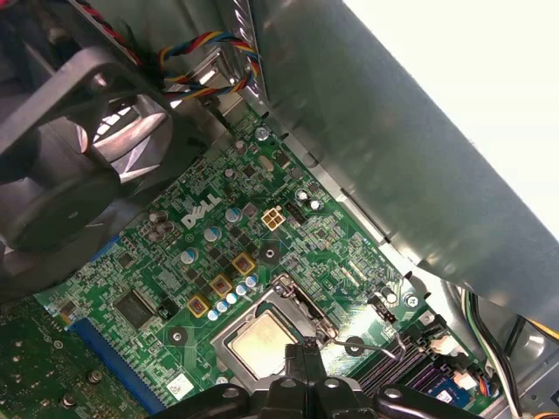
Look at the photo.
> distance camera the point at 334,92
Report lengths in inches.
4in.
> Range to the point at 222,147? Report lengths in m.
It's 0.20m away.
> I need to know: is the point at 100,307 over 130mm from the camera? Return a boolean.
true
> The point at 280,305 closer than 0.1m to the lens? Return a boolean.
false
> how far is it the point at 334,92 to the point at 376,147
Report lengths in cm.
Around 2cm.
